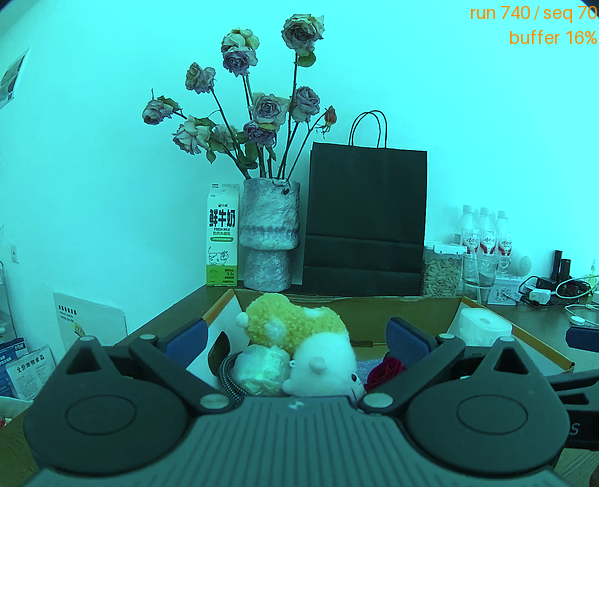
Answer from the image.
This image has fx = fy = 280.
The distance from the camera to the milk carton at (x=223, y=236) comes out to sixty centimetres.
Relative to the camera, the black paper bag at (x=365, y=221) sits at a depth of fifty-six centimetres.
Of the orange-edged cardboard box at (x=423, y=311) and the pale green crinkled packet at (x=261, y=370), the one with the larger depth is the orange-edged cardboard box.
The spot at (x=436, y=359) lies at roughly eight centimetres from the camera.
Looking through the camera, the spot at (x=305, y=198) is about sixty-four centimetres away.
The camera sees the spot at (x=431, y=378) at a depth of seven centimetres.
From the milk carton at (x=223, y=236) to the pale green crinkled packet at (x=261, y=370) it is forty-three centimetres.
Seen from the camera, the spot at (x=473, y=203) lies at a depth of sixty-three centimetres.
